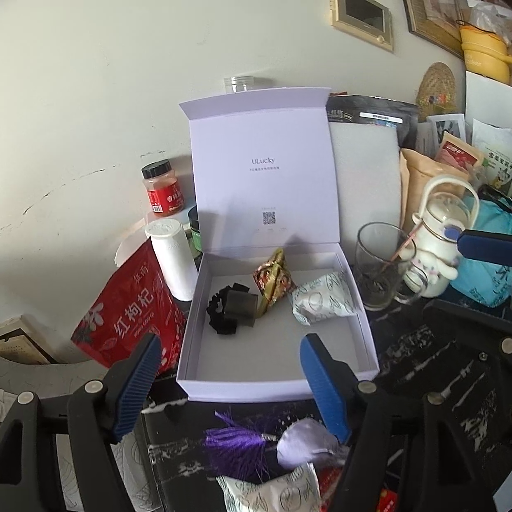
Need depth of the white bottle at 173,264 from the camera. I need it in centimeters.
36.6 centimeters
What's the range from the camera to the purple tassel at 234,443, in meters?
0.237 meters
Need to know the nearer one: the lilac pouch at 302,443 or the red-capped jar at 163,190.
The lilac pouch
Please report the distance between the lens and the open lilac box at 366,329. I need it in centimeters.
26.9 centimeters
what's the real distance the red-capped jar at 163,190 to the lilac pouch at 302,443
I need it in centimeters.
47.3 centimeters
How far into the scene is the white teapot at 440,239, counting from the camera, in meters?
0.262 meters
